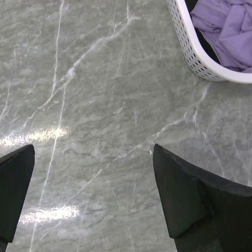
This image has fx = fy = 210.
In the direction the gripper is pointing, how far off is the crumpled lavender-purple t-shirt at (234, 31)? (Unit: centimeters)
19.6 centimeters

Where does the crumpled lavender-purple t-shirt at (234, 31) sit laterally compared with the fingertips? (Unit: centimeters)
18.8 centimeters to the right

